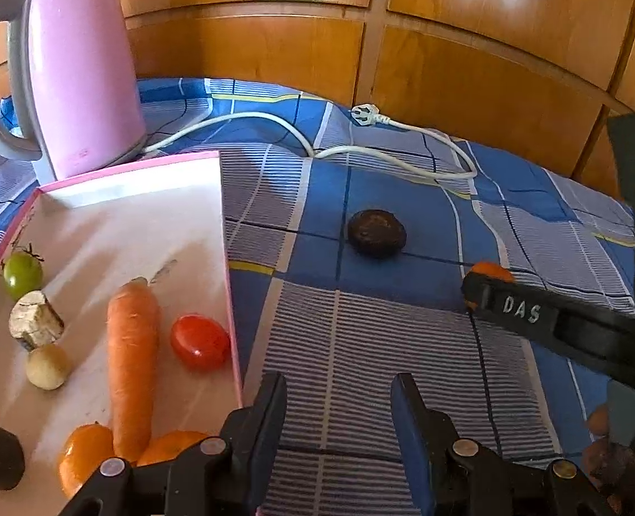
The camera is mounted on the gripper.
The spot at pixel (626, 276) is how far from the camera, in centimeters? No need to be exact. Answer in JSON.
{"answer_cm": 27}
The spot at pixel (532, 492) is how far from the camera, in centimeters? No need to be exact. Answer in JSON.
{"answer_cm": 5}
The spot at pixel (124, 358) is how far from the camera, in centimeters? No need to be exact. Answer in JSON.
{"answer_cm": 13}
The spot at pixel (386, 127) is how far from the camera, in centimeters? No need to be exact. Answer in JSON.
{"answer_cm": 42}
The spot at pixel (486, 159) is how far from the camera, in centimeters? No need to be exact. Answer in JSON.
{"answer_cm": 40}
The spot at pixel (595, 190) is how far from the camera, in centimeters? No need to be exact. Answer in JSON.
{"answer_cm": 45}
